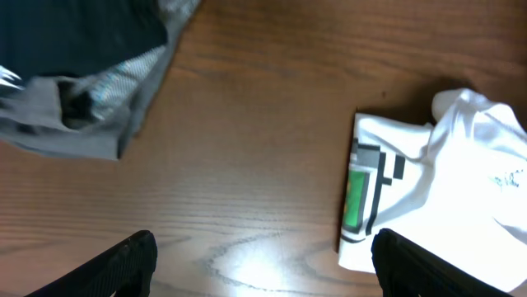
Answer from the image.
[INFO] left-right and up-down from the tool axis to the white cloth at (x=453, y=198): right 0.193m, down 0.093m
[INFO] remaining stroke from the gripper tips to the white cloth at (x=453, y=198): 0.151m
